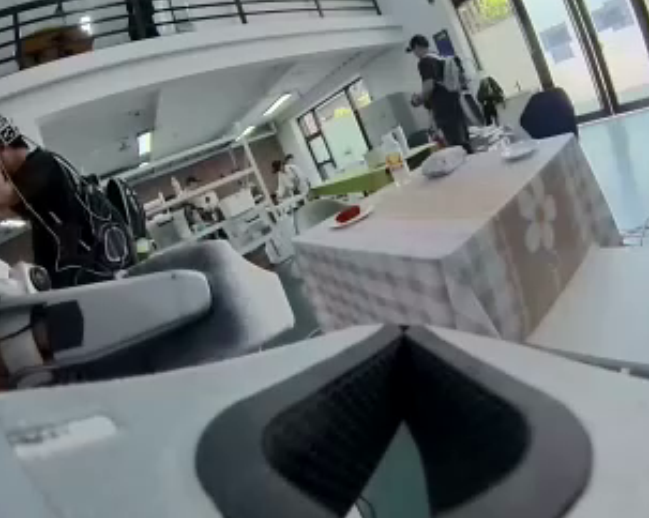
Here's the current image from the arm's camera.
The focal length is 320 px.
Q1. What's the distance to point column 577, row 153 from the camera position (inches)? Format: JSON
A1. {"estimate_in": 27.7}

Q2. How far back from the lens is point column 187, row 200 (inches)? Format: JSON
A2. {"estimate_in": 139.3}

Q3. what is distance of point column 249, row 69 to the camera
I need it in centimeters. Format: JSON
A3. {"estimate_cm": 364.4}

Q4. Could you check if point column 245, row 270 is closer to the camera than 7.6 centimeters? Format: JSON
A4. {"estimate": false}

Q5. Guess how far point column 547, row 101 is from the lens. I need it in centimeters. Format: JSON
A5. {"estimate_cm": 159.8}

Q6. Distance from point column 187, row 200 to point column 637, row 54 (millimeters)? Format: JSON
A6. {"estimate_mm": 5719}

